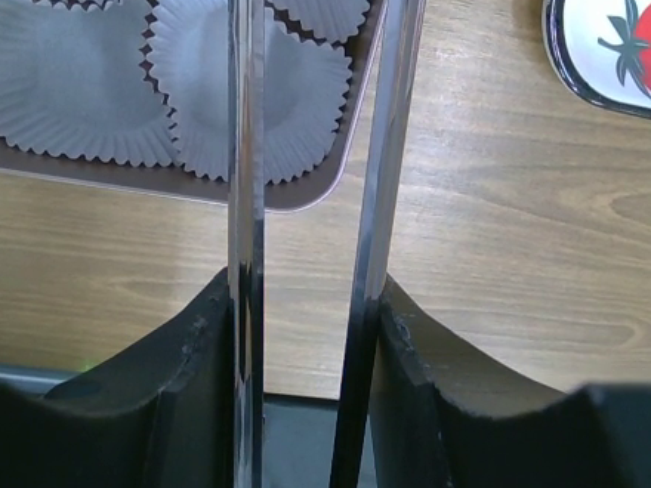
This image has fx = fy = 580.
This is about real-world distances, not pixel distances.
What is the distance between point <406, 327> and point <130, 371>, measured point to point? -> Somewhere around 4.7 centimetres.
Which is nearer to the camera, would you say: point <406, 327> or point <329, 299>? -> Point <406, 327>, by the look of it.
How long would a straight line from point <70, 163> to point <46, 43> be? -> Estimated: 4.1 centimetres.
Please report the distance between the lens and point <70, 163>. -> Point <70, 163> sits about 19.7 centimetres away.
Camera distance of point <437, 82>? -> 24.0 centimetres, roughly.
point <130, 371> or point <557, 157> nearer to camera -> Going with point <130, 371>.
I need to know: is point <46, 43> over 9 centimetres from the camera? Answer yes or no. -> Yes
